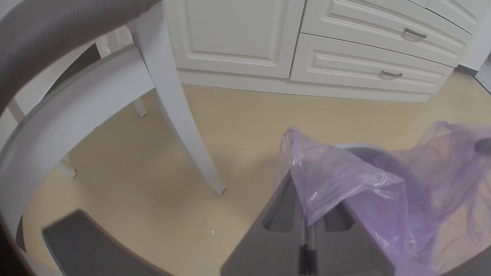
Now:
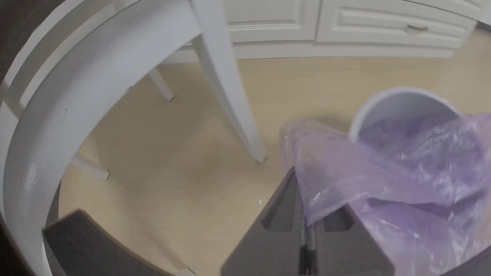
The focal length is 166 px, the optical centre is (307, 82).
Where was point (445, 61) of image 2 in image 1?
[421, 104]
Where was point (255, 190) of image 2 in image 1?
[210, 220]
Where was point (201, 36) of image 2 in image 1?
[154, 89]
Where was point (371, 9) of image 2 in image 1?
[346, 54]
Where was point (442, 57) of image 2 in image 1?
[417, 101]
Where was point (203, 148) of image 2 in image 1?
[166, 171]
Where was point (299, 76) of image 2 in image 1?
[270, 112]
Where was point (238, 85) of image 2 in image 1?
[191, 127]
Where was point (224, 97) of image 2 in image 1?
[178, 136]
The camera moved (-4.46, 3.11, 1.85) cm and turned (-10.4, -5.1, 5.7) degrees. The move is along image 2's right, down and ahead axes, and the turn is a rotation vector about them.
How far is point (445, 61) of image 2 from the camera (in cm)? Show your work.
Match in image 1: (421, 104)
Lens distortion: too large to triangulate
Estimated depth ≈ 73.0 cm
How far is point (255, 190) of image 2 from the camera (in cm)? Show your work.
Match in image 1: (210, 220)
Lens distortion: too large to triangulate
Estimated depth ≈ 31.9 cm
